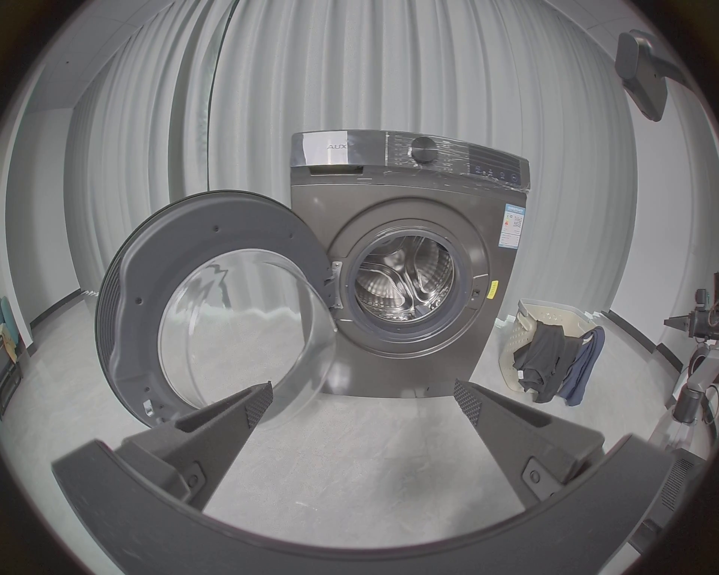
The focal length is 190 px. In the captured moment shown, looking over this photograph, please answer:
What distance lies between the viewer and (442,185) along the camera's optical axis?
0.385 meters

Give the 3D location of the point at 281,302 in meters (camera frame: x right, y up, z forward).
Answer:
(-0.142, -0.029, 0.344)

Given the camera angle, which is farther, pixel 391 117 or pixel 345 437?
pixel 391 117

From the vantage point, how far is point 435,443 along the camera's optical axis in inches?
20.26

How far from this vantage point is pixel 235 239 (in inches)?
9.42

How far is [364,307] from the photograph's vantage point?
1.990 feet

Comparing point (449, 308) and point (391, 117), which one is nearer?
point (449, 308)

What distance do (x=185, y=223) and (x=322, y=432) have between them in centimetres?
68.6

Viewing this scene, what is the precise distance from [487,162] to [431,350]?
0.539m

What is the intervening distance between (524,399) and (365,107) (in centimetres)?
150.8

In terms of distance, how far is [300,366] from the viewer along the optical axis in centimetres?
40.1

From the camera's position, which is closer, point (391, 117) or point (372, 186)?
point (372, 186)

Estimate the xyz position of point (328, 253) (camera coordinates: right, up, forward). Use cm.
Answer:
(-7.5, 8.4, 47.8)

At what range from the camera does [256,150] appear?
2.693 feet

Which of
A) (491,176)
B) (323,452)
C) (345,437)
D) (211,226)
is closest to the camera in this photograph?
(211,226)

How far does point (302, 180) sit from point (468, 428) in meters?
0.927

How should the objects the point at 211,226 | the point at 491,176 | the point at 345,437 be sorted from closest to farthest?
the point at 211,226
the point at 491,176
the point at 345,437

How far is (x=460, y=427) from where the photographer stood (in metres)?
0.558

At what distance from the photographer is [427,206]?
414 millimetres

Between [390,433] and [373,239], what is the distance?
2.041 ft

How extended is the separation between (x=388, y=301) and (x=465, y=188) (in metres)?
0.401

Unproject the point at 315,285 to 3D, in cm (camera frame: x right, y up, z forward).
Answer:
(-9.2, 0.3, 41.2)

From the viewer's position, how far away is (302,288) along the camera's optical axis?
341 mm
